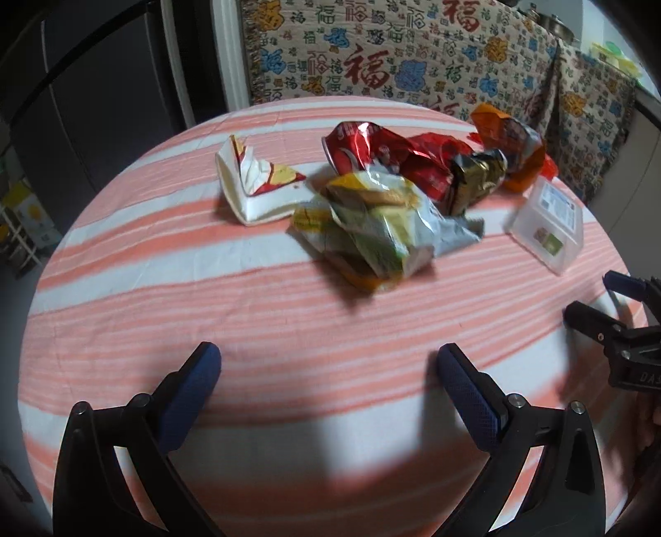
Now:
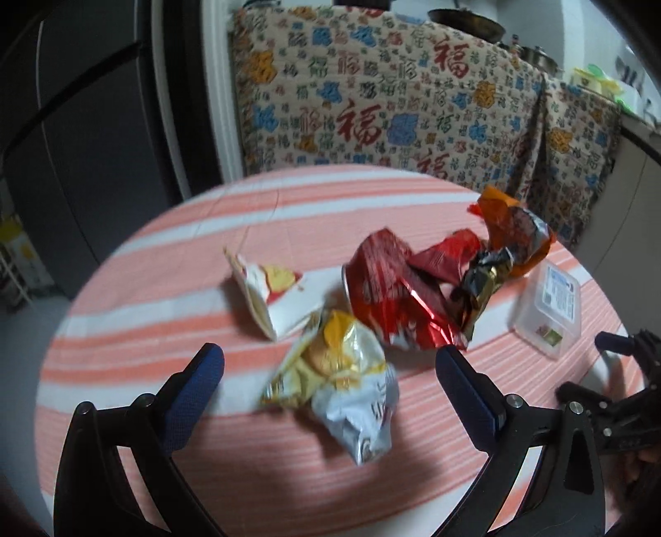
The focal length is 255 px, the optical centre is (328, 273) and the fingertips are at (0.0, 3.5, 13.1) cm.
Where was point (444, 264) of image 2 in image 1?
[425, 147]
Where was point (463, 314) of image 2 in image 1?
[450, 190]
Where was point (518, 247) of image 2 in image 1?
[513, 156]
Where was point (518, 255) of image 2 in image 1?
[513, 163]
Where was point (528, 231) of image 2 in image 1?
[520, 138]
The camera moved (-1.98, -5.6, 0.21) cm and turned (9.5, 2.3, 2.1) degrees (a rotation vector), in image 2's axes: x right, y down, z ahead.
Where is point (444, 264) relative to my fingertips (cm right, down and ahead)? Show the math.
Same point in image 1: (425, 147)
Lens distortion: too large to triangulate
Depth by eye ≈ 15.9 cm
Right of the camera ≈ 7.8 cm
Down from the camera ≈ -0.6 cm
Offset = (right, down, depth) − fingertips = (7.8, -0.6, 15.9) − (0.0, 3.5, 13.1) = (7.8, -4.1, 2.8) cm
Between the fingers? no
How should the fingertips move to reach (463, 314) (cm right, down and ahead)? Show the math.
Same point in image 1: (450, 190)
Lens distortion: too large to triangulate
Depth by eye ≈ 14.3 cm
Right of the camera ≈ 8.5 cm
Down from the camera ≈ 2.6 cm
Offset = (right, down, depth) − fingertips = (8.5, 2.6, 14.3) − (0.0, 3.5, 13.1) = (8.5, -0.9, 1.2) cm
Between the fingers? no
